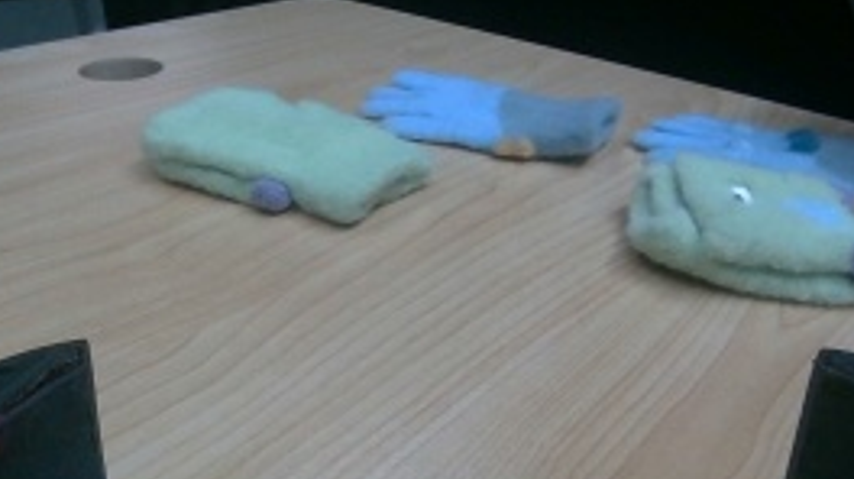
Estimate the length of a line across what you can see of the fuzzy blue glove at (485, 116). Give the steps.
Real span ~ 12.7 cm
Endpoints: (367, 100), (611, 135)
Apparent span = sqrt((611 - 367)**2 + (135 - 100)**2) = 246 px
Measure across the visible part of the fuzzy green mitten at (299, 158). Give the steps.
Real span ~ 11.7 cm
Endpoints: (148, 126), (423, 185)
Apparent span = sqrt((423 - 148)**2 + (185 - 126)**2) = 281 px
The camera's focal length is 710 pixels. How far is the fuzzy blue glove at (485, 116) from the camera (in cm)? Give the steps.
Distance = focal length * real span / apparent span = 710 * 12.7 / 246 = 36.7 cm
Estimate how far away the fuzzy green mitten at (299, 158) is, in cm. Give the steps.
Distance = focal length * real span / apparent span = 710 * 11.7 / 281 = 29.6 cm
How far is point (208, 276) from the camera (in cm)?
24.1
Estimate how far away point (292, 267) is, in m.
0.248
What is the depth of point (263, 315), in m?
0.223
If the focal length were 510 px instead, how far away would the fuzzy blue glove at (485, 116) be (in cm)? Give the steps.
Distance = focal length * real span / apparent span = 510 * 12.7 / 246 = 26.3 cm
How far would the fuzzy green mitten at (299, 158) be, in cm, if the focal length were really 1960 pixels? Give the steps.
Distance = focal length * real span / apparent span = 1960 * 11.7 / 281 = 81.6 cm
